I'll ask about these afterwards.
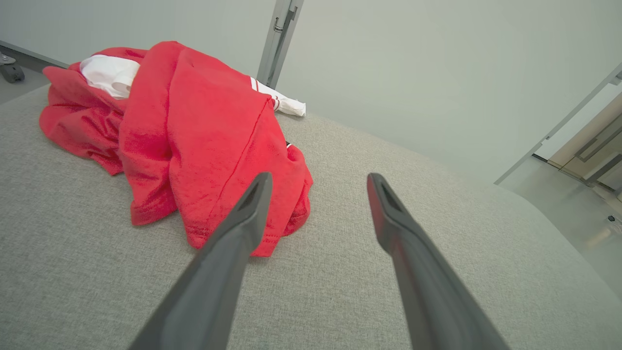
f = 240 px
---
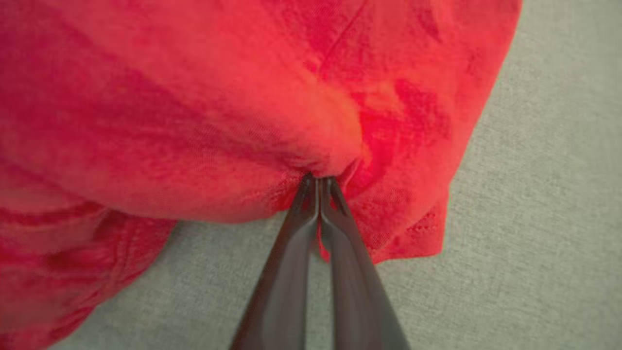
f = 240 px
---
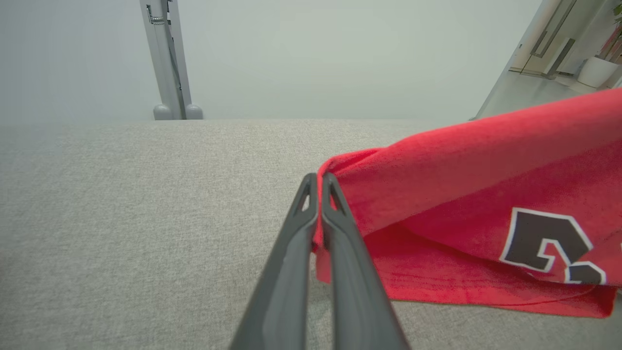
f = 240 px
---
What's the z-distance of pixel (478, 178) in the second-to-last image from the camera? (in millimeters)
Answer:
It's 111 mm away.
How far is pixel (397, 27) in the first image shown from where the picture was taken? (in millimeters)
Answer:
Looks like 622 mm.
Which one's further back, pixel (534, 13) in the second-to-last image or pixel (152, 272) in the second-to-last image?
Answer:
My answer is pixel (534, 13) in the second-to-last image.
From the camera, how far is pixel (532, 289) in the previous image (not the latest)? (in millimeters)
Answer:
Pixel (532, 289) in the previous image (not the latest) sits about 108 mm away.
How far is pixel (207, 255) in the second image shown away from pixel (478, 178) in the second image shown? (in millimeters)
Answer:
Best guess: 126 mm.
